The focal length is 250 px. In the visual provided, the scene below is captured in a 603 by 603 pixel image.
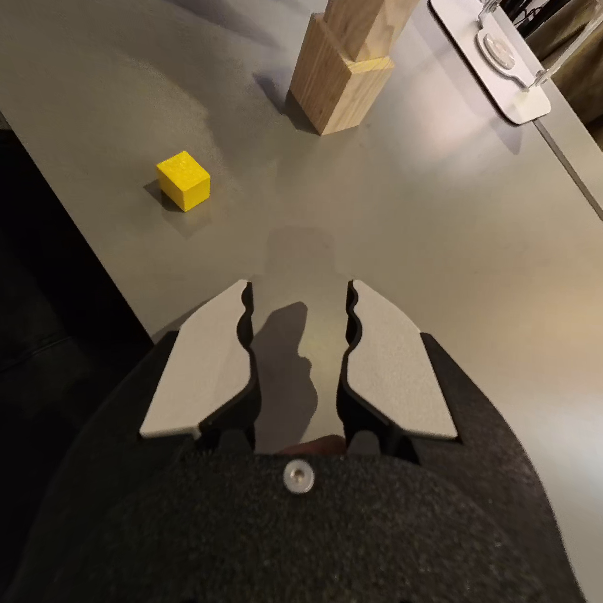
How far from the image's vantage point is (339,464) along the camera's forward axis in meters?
0.051

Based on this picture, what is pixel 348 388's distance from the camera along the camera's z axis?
71 mm

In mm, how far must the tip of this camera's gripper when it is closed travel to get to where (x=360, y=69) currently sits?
160

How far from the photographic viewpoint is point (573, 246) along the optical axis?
32.7 centimetres

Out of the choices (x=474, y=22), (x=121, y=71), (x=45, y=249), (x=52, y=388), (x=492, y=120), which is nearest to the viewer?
(x=121, y=71)

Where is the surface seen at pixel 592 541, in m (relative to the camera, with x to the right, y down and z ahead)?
(0.236, 0.195, 0.205)

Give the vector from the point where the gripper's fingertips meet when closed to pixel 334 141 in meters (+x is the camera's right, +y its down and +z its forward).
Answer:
(0.030, -0.131, 0.079)

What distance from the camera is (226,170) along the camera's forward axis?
176 millimetres

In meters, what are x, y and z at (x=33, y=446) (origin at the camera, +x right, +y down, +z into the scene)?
(-0.210, 0.114, 0.198)

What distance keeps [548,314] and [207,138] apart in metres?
0.363

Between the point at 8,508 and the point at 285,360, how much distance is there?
0.769 feet

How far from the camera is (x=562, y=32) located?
96.9cm

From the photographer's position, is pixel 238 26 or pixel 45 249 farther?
pixel 45 249

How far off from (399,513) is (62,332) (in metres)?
0.296

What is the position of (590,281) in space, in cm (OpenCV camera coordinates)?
(36.3, -2.5, 31.8)

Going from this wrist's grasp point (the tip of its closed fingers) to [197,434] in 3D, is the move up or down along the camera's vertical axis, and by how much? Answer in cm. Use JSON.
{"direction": "down", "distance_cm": 4.2}

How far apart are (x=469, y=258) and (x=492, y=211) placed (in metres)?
0.085

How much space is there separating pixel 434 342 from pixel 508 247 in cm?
26.9

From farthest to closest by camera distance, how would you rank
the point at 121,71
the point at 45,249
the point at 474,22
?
the point at 474,22, the point at 45,249, the point at 121,71

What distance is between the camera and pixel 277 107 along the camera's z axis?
208mm

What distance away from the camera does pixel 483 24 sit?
39.2 cm

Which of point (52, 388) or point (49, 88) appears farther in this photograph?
point (52, 388)

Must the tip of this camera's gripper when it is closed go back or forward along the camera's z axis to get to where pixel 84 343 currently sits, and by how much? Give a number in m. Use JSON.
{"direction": "forward", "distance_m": 0.090}

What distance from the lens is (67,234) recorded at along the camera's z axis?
0.252m

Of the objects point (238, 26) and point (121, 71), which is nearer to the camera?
point (121, 71)

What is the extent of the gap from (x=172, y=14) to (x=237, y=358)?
0.275m

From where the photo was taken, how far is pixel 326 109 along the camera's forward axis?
19.9 cm
